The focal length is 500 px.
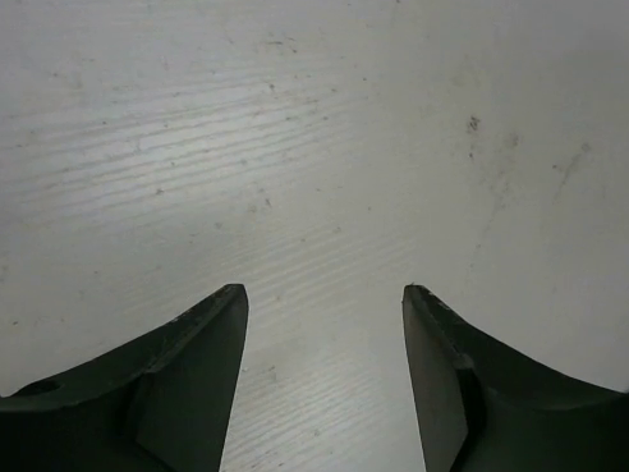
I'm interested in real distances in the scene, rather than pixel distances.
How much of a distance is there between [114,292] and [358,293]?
0.104m

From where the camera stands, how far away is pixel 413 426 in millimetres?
238

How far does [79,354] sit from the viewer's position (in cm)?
17.7

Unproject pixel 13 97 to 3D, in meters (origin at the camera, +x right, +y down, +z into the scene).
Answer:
(-0.103, -0.047, 0.175)

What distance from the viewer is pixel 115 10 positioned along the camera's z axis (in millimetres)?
192

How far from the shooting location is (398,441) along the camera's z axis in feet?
0.765

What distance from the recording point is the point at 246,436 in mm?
201

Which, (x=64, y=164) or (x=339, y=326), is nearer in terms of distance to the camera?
(x=64, y=164)

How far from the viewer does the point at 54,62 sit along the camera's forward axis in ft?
0.594

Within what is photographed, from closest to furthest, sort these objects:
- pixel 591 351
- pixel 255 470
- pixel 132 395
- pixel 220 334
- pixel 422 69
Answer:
pixel 132 395, pixel 220 334, pixel 255 470, pixel 422 69, pixel 591 351

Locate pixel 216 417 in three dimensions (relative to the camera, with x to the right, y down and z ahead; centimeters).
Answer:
(-2.4, 4.4, 12.1)

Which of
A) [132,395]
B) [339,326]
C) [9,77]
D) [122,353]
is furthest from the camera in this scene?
[339,326]

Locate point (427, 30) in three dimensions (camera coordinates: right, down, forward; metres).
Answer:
(0.060, -0.109, 0.262)

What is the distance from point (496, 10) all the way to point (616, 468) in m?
0.300

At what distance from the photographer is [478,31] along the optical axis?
279mm

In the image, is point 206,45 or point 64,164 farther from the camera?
point 206,45

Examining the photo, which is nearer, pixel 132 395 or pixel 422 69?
pixel 132 395

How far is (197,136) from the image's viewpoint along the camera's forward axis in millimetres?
202

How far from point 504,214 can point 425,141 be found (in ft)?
0.217

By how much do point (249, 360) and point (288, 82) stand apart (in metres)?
0.121

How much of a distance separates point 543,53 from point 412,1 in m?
0.103

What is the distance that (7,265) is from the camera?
0.557 ft

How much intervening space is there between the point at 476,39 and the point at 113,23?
0.626ft
